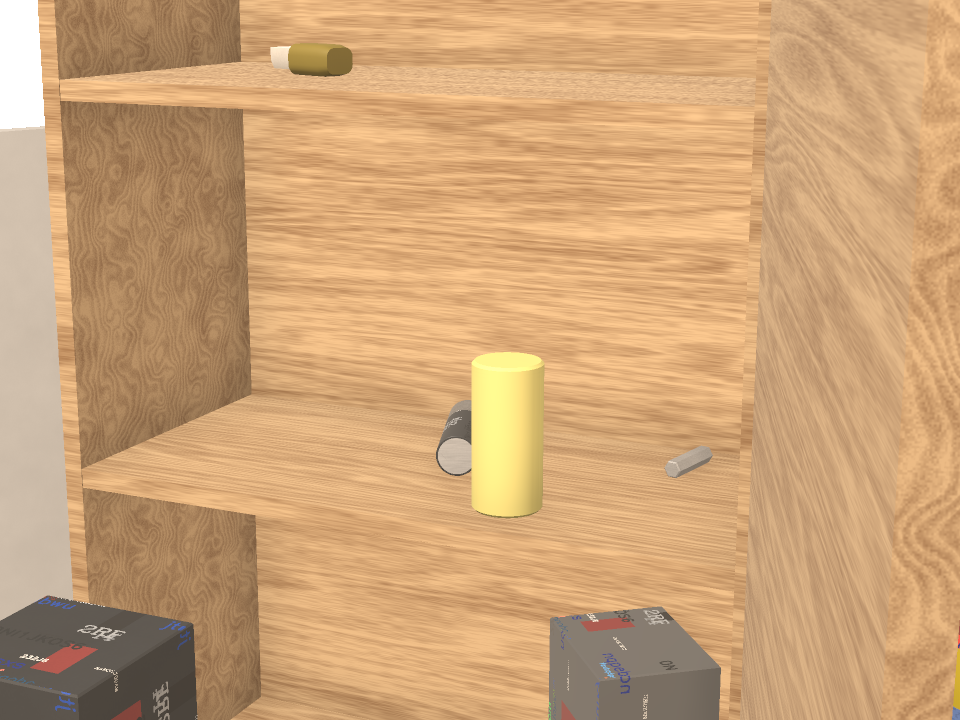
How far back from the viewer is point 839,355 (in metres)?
0.41

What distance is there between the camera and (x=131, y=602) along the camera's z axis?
0.88 m

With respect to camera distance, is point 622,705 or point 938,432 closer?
point 938,432

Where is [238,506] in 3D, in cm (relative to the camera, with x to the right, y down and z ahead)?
(-11.8, 7.2, 79.7)

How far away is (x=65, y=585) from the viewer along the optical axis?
141.0 centimetres

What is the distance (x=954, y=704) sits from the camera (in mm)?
1033

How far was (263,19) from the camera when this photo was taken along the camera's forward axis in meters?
0.92

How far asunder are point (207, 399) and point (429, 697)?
0.22m

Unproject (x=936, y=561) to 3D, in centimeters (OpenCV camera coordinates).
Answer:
(9.0, 4.0, 32.1)

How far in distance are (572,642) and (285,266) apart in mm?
283

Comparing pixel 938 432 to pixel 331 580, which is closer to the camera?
pixel 938 432

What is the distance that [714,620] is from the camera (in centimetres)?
88.4

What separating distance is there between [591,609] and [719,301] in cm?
19.4

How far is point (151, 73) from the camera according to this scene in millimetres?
831

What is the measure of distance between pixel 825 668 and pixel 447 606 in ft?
1.79

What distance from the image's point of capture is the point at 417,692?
0.97m

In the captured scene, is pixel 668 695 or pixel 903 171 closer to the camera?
pixel 903 171

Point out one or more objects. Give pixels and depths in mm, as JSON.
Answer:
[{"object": "cylinder", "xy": [507, 434], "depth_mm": 749}, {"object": "plug", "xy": [313, 59], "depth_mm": 806}]
